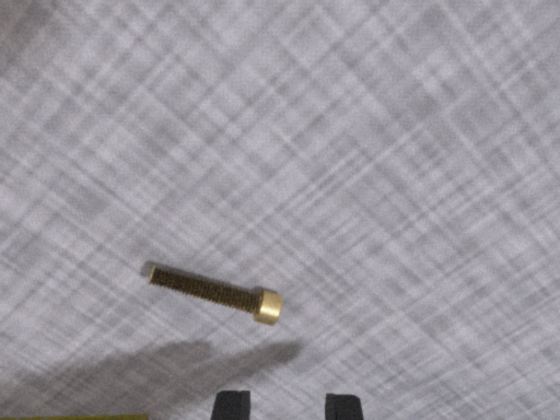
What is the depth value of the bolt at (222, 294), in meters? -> Roughly 0.14 m from the viewpoint.
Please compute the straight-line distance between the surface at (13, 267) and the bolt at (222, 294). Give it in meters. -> My estimate is 0.06 m.
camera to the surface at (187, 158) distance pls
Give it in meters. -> Estimated at 0.13 m.
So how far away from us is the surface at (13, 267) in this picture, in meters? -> Estimated at 0.14 m.
